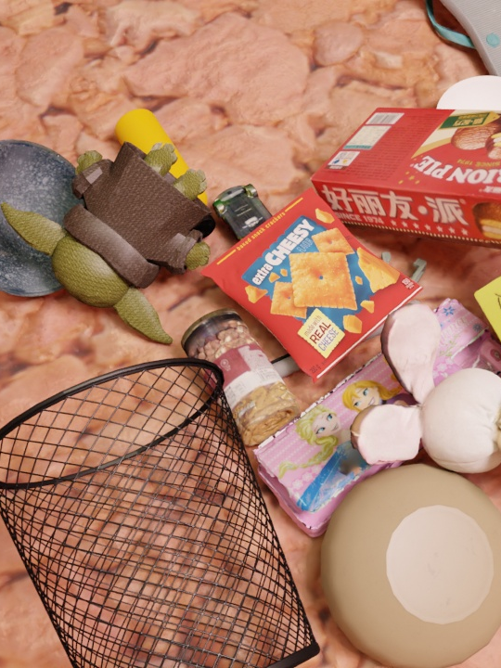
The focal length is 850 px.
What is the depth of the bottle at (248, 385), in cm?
70.7
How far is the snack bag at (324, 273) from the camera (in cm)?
73.8
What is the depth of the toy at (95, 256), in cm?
73.5
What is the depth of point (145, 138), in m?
0.79
